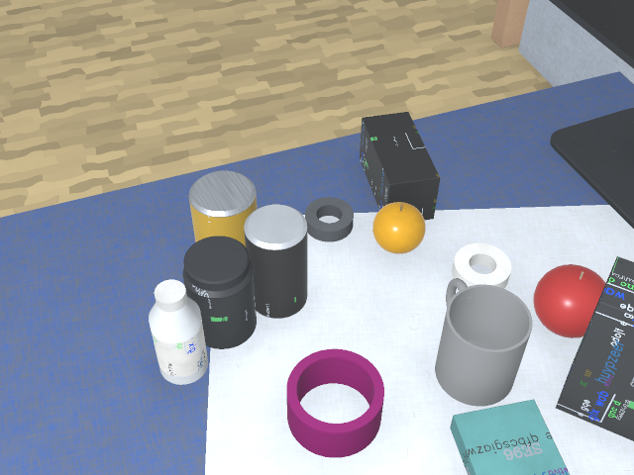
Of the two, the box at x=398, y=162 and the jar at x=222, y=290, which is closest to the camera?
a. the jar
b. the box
a. the jar
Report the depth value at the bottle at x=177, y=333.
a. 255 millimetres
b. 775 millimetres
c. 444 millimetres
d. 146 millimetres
b. 775 millimetres
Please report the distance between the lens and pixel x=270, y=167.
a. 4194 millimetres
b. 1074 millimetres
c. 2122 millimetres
b. 1074 millimetres
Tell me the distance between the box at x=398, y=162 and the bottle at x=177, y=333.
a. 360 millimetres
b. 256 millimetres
a. 360 millimetres
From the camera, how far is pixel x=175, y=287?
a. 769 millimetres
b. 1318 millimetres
a. 769 millimetres
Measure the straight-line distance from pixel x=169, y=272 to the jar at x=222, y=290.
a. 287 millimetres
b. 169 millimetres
b. 169 millimetres
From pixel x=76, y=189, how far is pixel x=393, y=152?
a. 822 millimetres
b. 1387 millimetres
b. 1387 millimetres
